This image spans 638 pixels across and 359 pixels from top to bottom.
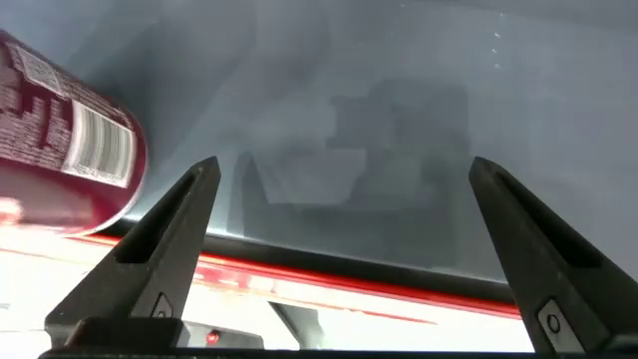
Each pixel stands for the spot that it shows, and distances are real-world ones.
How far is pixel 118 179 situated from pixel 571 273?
0.15 m

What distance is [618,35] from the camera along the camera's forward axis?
0.560 feet

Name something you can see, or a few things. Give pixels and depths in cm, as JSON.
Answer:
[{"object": "maroon can", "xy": [69, 140], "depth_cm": 10.9}]

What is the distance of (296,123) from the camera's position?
0.518ft

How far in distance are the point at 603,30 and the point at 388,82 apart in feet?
0.39

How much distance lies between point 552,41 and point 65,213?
0.24 metres

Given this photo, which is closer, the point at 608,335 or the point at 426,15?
the point at 608,335

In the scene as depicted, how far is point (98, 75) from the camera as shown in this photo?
6.47 inches

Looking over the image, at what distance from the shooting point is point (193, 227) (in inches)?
3.90

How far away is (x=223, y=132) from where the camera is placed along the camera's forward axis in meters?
0.16

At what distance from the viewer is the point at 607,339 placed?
6.1cm

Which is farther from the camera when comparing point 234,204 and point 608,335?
point 234,204

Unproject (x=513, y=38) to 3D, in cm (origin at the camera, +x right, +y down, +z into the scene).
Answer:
(10.3, -7.4, 16.9)

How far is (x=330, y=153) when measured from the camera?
0.510ft

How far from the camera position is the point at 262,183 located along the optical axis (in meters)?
0.15

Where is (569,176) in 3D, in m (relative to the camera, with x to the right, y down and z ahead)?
(0.121, -0.002, 0.156)

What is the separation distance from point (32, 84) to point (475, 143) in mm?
173

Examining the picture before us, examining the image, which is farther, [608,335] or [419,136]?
[419,136]
